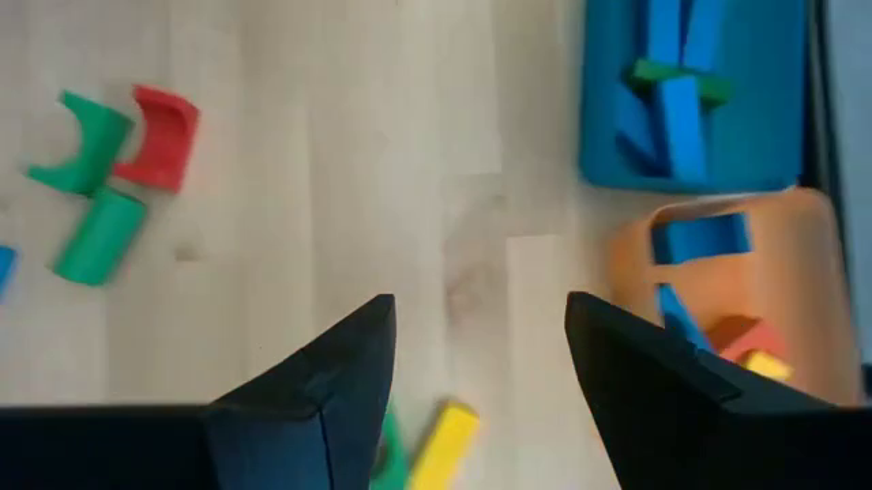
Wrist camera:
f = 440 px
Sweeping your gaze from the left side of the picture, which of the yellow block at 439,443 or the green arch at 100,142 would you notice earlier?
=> the green arch
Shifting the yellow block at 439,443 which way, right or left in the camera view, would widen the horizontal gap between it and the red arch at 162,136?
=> right
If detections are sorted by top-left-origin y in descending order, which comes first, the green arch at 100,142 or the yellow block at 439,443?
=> the yellow block
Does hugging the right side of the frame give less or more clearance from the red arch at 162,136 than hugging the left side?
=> more
